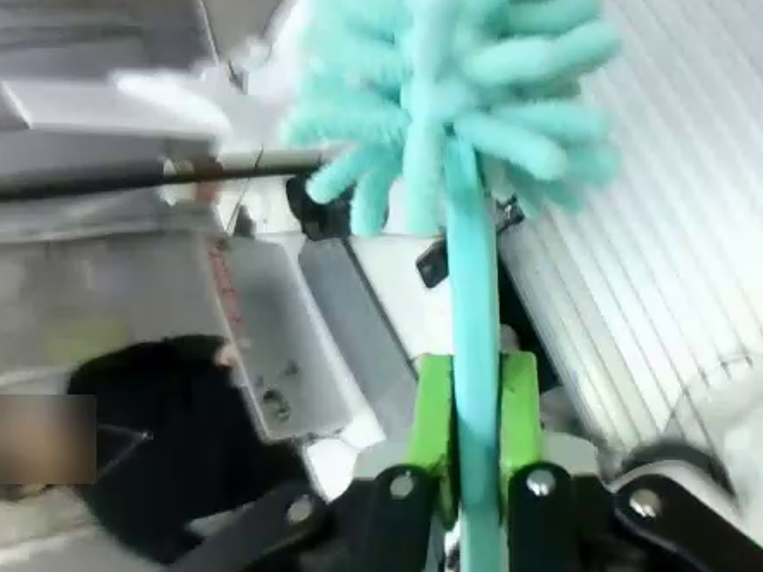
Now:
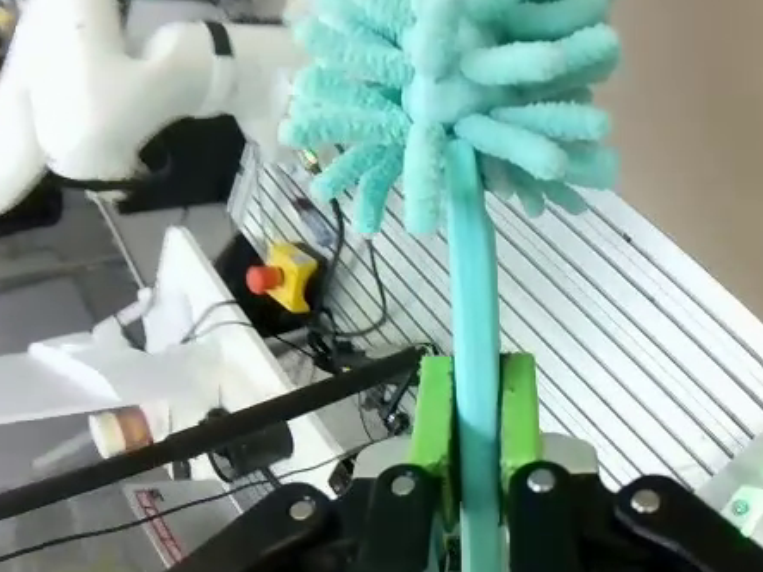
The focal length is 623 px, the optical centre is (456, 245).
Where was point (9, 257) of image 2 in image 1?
[81, 9]
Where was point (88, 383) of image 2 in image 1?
[196, 112]
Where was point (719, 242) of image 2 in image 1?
out of view
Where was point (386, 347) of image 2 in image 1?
hidden
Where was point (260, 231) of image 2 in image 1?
hidden
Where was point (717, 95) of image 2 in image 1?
out of view
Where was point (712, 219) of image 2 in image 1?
out of view
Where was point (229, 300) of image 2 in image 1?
hidden
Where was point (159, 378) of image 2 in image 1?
[273, 121]
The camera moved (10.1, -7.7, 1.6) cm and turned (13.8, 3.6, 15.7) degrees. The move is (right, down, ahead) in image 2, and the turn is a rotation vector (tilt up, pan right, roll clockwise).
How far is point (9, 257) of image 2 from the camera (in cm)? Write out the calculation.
In image 1: (81, 9)
Lens distortion: too large to triangulate
Depth by eye ≈ 333.5 cm
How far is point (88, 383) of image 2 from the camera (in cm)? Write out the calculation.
In image 1: (196, 112)
Lens distortion: too large to triangulate
Depth by eye ≈ 73.7 cm
